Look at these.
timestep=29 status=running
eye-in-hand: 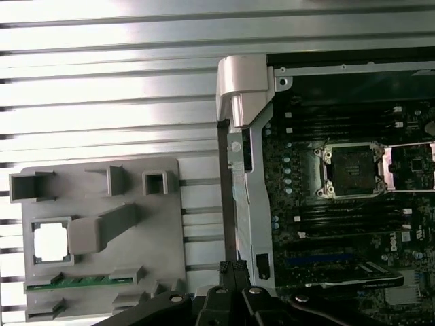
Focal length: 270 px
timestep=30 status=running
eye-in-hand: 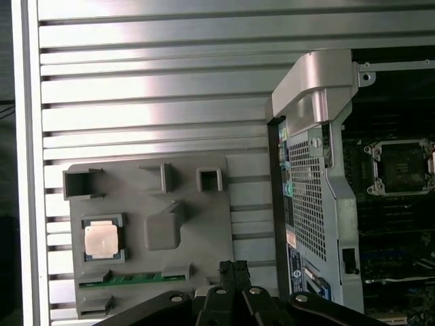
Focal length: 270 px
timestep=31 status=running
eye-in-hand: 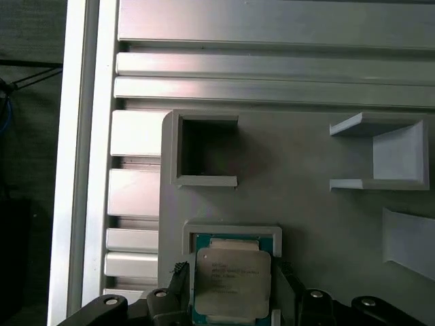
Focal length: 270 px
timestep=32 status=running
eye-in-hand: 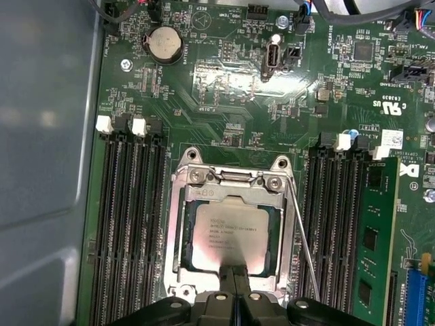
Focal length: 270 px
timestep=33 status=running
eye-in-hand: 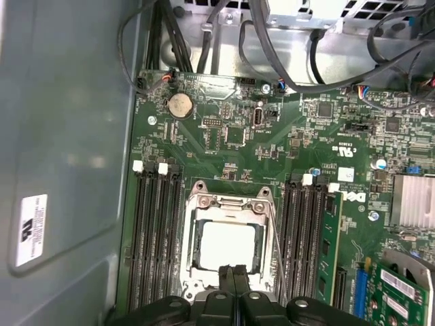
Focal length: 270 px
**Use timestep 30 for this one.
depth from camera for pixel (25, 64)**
~38 cm

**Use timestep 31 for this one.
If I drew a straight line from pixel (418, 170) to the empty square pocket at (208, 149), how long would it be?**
~11 cm

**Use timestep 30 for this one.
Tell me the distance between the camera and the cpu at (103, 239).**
~35 cm

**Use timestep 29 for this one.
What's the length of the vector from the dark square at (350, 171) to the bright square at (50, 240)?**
~41 cm

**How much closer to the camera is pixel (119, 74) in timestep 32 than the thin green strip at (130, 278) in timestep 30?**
18 cm

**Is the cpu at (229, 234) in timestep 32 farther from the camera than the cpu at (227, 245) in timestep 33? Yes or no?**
No

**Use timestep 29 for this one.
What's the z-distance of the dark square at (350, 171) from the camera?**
~36 cm

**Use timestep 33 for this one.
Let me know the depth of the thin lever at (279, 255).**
~22 cm

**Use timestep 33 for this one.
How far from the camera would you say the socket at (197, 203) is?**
~22 cm

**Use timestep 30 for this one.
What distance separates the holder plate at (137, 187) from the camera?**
~37 cm

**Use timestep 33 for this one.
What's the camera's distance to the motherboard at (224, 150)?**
~23 cm

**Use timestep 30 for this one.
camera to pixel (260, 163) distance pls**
~38 cm

